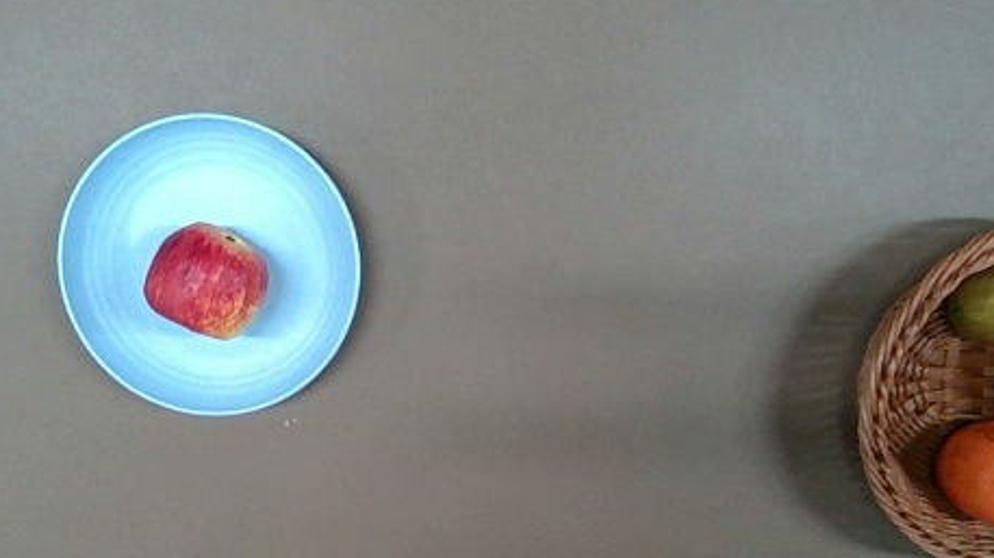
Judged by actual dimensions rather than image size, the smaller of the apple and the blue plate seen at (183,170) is the apple.
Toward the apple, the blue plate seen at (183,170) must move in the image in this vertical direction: down.
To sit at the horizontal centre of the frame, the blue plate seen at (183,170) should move right.
